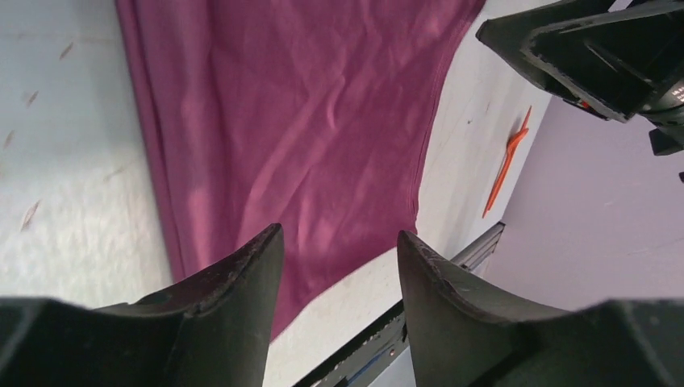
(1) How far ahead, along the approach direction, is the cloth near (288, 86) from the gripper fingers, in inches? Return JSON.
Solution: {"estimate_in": 3.3}
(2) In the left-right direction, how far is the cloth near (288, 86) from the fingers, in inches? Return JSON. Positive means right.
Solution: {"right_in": -1.1}
